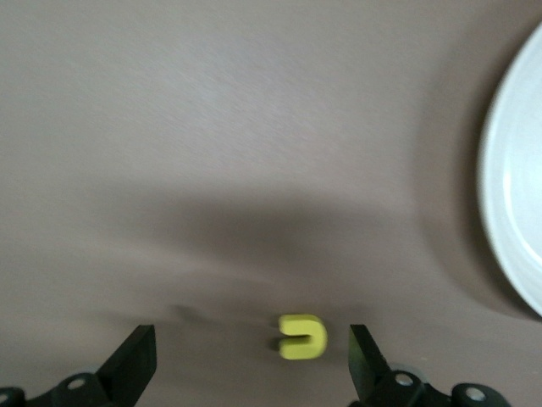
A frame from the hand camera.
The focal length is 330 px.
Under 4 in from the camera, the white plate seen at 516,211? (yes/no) no
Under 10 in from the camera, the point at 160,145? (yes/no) yes
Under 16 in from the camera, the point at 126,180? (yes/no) yes
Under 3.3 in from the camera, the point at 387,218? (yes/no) no
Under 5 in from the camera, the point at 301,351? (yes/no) no
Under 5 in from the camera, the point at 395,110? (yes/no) no
